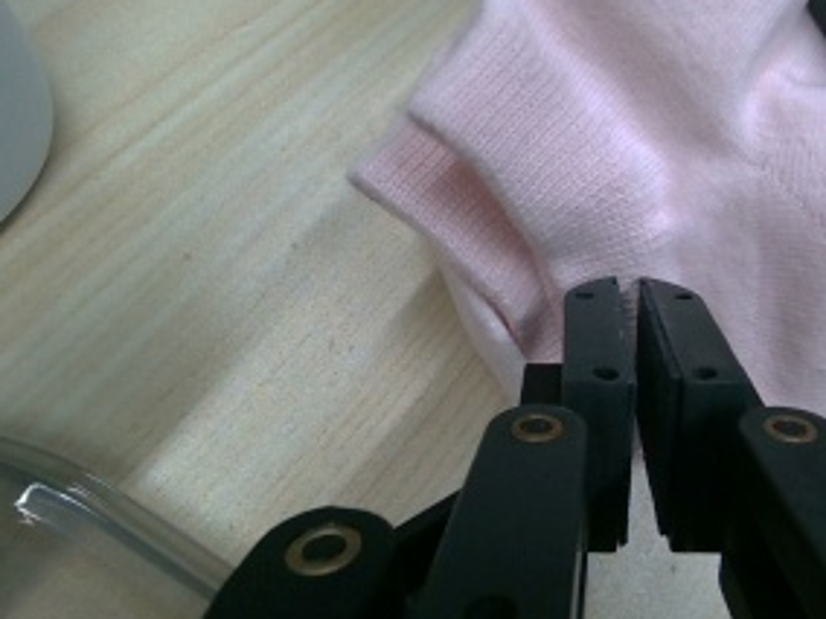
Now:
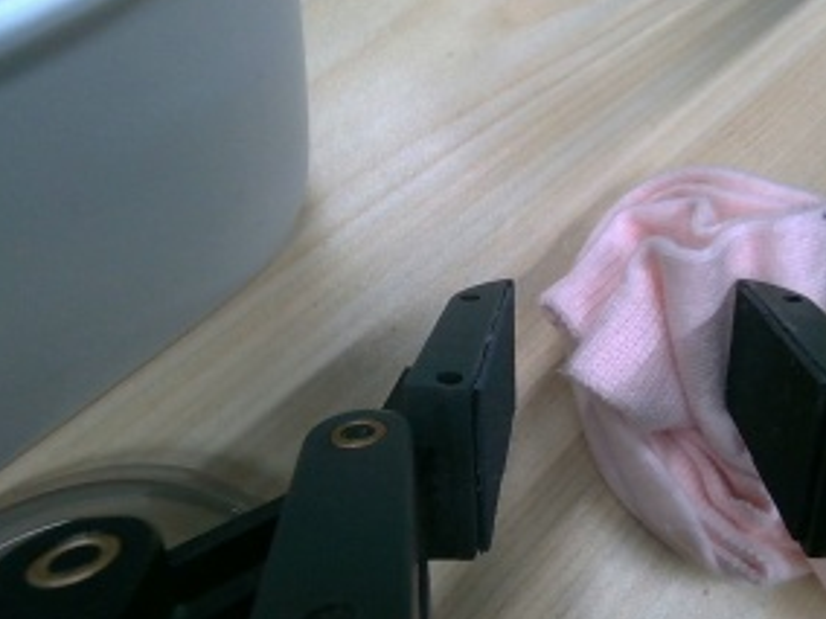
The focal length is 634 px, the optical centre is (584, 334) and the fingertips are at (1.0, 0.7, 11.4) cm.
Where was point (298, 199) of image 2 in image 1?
[48, 128]
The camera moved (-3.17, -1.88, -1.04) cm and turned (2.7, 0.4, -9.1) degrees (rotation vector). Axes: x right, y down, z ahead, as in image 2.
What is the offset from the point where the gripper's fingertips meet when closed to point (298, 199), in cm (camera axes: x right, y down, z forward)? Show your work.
In image 1: (48, 128)
Lens distortion: small
Corrected for the turn = (48, 128) rotated by (-2.7, -0.4, 9.1) degrees = (86, 78)
Parallax in x = 86 - 298 = -212 px
Pixels from centre = 86 - 584 = -498 px
Depth = (focal length × move right - pixels from centre × move ahead) / parallax = (634 × (-3.17) - (-498) × (-1.04)) / (-212) = (-2009.78 - 517.92) / (-212) = -2527.7 / (-212) = 11.9 cm
Right of the camera = (x - centre x) × depth / focal length = (298 - 584) × 11.9 / 634 = -5.4 cm
Down from the camera = (y - centre y) × depth / focal length = (199 - 334) × 11.9 / 634 = -2.5 cm
Offset = (right, down, depth) - fingertips = (-5.4, -2.5, 11.9) - (1.0, 0.7, 11.4) = (-6.4, -3.2, 0.5) cm
Would closing now pinch that exact spot? no
